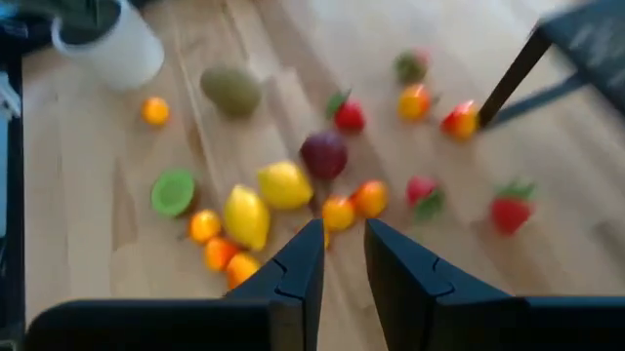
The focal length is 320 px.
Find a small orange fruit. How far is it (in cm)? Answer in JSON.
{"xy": [205, 224], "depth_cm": 30.3}
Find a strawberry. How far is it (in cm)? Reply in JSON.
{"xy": [511, 205], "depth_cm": 26.9}
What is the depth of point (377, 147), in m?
0.33
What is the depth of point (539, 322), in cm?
3.5
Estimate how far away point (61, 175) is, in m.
0.38
